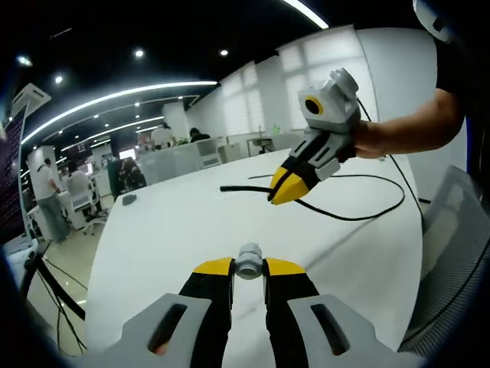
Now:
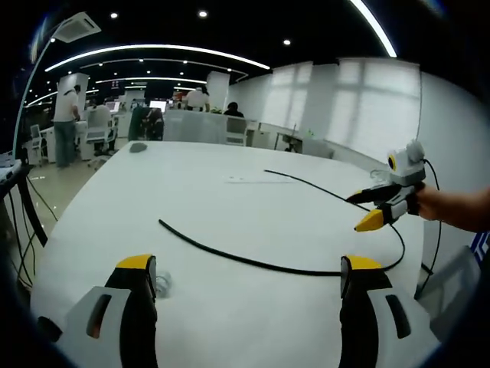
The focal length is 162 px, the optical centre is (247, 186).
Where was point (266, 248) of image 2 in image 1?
[274, 238]
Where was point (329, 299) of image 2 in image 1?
[342, 255]
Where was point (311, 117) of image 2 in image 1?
[271, 113]
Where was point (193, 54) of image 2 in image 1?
[142, 94]
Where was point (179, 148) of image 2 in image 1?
[164, 187]
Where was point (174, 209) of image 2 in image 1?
[186, 238]
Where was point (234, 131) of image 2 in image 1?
[207, 153]
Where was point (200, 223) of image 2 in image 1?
[213, 240]
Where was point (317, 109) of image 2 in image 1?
[274, 104]
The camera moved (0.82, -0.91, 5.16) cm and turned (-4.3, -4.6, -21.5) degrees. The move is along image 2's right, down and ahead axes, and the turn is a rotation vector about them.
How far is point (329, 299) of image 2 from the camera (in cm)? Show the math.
Match in image 1: (342, 255)
Lens distortion: too large to triangulate
Depth ≈ 17.6 cm
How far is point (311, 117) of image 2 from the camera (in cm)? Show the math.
Match in image 1: (271, 113)
Lens distortion: too large to triangulate
Depth ≈ 291.1 cm
